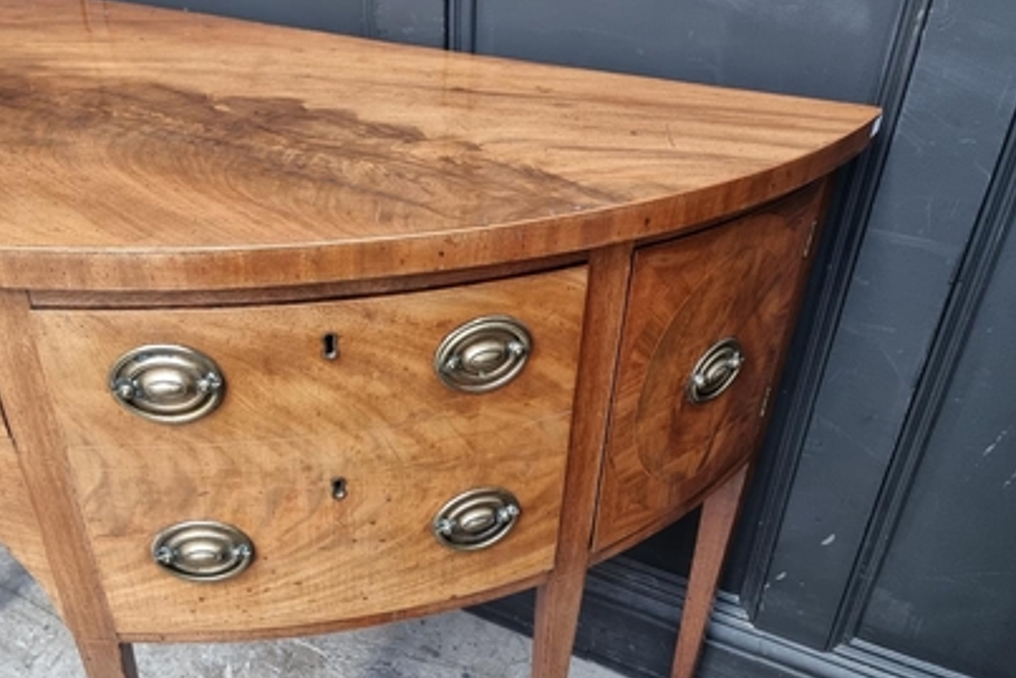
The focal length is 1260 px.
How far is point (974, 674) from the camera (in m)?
1.510
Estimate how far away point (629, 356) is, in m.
1.050
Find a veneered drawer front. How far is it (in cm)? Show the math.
Location: (318, 384)
Edge pixels: (51, 384), (576, 359)
Size in the image = √((576 - 51)² + (384 - 359)²) = 526 px
True size ≈ 40.8 cm
Depth = focal length · true size / size in the image = 1260 · 40.8 / 526 = 97.7 cm
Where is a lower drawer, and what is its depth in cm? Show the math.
Location: (313, 538)
Edge pixels: (97, 548), (555, 517)
Size in the image = √((555 - 97)² + (548 - 517)²) = 459 px
True size ≈ 39.2 cm
Depth = focal length · true size / size in the image = 1260 · 39.2 / 459 = 107.6 cm
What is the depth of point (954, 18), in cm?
117.4
